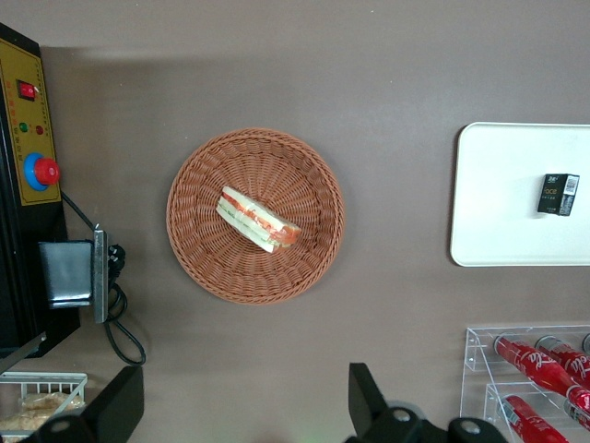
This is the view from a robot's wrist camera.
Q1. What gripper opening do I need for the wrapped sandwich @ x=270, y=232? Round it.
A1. Approximately 2 inches.

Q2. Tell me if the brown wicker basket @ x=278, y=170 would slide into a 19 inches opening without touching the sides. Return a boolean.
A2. True

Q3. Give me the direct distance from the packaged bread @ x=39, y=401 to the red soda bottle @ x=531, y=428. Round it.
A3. Approximately 33 inches.

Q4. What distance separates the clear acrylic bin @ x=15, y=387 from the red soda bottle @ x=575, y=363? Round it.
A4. Approximately 40 inches.

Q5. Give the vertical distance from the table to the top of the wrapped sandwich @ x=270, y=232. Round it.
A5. Approximately 5 inches.

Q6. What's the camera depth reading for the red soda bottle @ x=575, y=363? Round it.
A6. Approximately 25 inches.

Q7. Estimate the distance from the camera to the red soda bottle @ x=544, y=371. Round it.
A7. Approximately 24 inches.

